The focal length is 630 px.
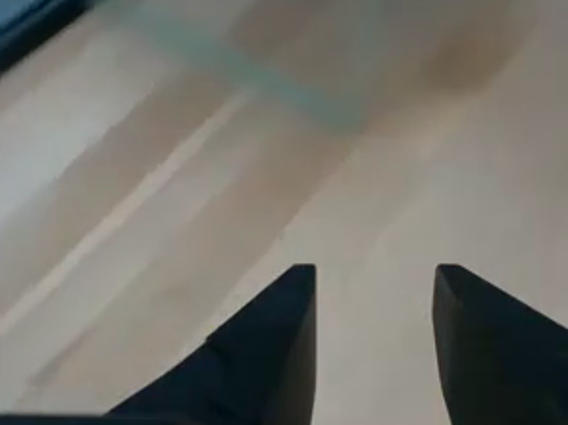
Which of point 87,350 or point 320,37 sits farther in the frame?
point 320,37

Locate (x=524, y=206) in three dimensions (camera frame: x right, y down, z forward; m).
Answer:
(0.147, -0.004, 0.373)

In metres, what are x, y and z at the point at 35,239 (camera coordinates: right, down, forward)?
(-0.146, 0.015, 0.376)

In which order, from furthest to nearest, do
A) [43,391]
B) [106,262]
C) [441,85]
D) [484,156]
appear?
[441,85]
[484,156]
[106,262]
[43,391]

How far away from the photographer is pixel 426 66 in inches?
17.22

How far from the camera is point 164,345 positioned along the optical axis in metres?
0.34

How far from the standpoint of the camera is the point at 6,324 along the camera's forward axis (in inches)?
13.75

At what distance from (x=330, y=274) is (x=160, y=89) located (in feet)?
0.60

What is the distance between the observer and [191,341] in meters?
0.34

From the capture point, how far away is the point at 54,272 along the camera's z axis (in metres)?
0.36

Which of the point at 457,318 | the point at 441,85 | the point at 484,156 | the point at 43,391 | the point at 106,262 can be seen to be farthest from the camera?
the point at 441,85

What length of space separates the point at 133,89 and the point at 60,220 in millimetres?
109

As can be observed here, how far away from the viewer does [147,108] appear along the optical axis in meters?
0.43

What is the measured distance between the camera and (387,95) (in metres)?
0.42

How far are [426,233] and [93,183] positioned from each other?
0.21 meters

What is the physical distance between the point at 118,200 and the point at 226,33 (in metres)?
0.16

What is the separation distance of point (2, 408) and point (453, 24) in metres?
0.39

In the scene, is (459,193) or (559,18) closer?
(459,193)

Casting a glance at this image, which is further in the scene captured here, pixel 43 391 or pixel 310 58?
pixel 310 58

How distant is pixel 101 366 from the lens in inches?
13.17

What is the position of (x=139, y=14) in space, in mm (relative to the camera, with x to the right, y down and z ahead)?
(-110, -152, 475)

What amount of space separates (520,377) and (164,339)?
11.42 inches

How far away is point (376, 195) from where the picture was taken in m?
0.38
